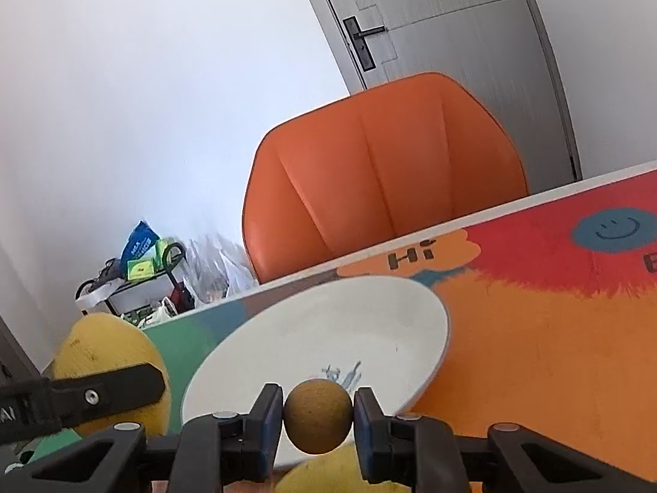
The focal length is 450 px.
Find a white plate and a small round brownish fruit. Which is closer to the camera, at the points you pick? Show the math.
White plate: at (357, 325), depth ≈ 36.8 cm
Small round brownish fruit: at (317, 417), depth ≈ 11.9 cm
Compare the depths: 11.9 < 36.8
Closer: small round brownish fruit
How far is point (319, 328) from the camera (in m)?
0.382
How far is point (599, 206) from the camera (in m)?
0.404
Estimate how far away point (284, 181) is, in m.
0.760
